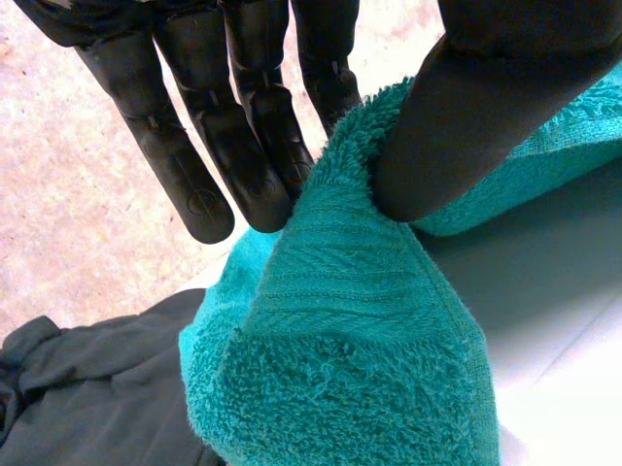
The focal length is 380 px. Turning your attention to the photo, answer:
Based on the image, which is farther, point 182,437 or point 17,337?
point 17,337

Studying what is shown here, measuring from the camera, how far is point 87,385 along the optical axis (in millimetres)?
305

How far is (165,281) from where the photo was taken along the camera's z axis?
24.60 inches

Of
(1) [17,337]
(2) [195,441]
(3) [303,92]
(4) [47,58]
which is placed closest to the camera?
(2) [195,441]

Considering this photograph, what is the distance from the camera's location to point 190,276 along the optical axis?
63.9 centimetres

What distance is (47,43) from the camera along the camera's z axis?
52.4cm

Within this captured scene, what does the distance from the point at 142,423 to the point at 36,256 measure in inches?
17.58

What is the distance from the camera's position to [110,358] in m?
0.309

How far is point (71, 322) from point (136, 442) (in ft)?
1.486

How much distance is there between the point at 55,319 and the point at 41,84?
0.342 meters

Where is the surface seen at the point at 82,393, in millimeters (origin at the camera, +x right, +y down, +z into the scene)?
(-181, 125, 299)

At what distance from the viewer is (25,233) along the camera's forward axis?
0.544 meters

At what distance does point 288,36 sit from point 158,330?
0.535 meters

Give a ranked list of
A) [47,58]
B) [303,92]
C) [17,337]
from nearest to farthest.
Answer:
[17,337] < [47,58] < [303,92]

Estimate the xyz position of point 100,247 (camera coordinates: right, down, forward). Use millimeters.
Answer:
(-325, 17, 582)

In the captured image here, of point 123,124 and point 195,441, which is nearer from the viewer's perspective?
point 195,441

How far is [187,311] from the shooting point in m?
0.383

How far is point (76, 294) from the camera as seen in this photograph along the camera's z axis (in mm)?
579

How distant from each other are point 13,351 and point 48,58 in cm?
40.9

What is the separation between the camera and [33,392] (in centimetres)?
31.5

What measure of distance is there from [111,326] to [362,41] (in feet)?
2.049

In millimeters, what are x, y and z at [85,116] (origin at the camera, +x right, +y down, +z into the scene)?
(-331, -176, 552)

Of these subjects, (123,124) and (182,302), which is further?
(123,124)
